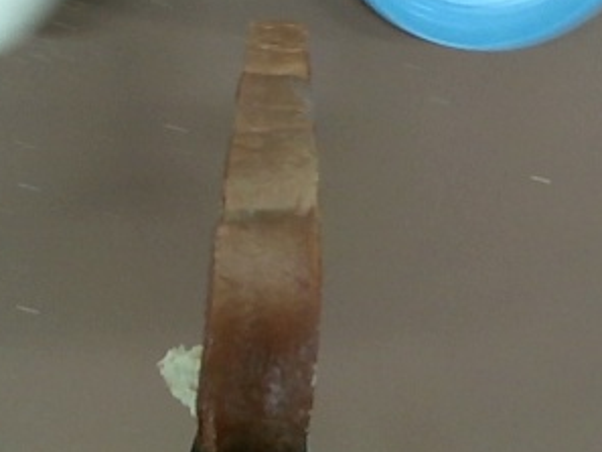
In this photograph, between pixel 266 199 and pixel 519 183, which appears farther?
pixel 519 183

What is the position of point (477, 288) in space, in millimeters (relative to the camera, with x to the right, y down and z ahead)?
(133, 46, 600)

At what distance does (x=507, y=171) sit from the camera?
551 millimetres

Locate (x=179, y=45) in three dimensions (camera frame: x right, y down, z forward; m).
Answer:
(-0.076, -0.114, 0.487)

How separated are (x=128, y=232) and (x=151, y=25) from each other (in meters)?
0.150

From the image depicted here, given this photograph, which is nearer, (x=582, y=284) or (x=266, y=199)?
(x=266, y=199)

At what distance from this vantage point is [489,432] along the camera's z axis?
0.675 m

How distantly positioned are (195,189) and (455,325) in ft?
0.752

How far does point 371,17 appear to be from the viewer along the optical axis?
1.600ft

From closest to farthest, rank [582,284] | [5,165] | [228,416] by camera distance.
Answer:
[228,416]
[5,165]
[582,284]

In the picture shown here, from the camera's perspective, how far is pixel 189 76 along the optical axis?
19.59 inches

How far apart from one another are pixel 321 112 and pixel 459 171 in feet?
0.355

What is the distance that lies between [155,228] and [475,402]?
30.2 cm

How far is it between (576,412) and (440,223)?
23.0 centimetres

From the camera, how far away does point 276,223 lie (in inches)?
5.43

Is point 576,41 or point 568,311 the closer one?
point 576,41

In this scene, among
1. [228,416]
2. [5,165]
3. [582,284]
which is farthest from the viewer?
[582,284]

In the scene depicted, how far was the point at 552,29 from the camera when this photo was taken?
0.474 metres

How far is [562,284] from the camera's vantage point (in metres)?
0.604

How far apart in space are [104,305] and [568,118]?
0.356m

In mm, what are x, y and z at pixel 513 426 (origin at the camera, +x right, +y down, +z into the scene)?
(179, 167, 674)

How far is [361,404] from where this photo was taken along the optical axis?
648 mm

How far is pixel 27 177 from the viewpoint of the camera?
20.66 inches
